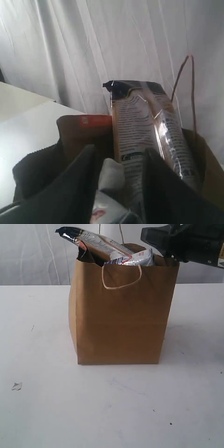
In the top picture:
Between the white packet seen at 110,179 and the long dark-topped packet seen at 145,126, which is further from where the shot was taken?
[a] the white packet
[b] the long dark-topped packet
b

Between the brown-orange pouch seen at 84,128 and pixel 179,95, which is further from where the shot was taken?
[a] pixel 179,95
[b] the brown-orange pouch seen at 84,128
a

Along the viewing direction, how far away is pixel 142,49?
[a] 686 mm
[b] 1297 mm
a

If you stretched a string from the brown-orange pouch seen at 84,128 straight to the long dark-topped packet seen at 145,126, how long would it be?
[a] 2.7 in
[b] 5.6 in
a

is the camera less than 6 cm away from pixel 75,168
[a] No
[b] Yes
a

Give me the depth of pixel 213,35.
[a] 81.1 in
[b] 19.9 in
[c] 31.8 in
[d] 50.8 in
b

